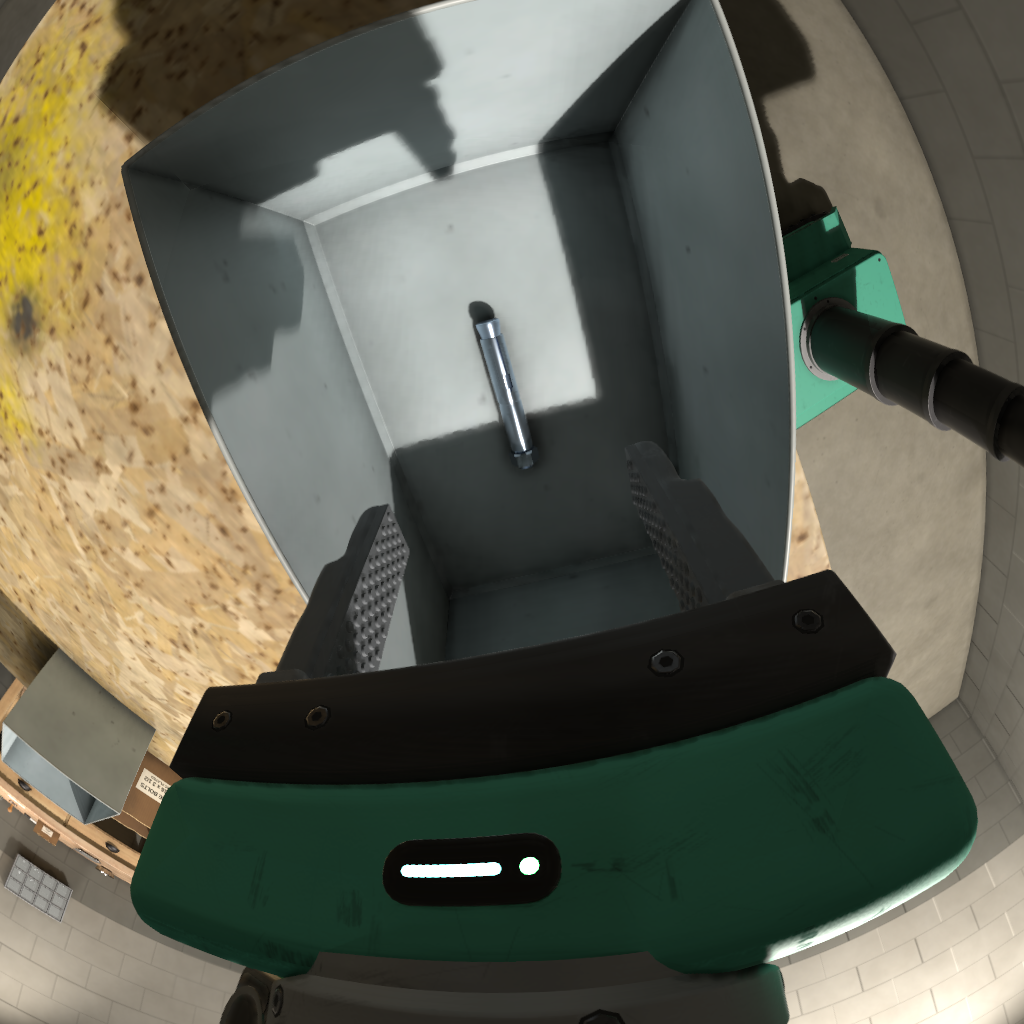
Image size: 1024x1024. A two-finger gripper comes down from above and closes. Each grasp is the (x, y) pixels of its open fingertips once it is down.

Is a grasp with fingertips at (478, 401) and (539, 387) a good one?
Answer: Yes

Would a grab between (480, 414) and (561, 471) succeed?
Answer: No

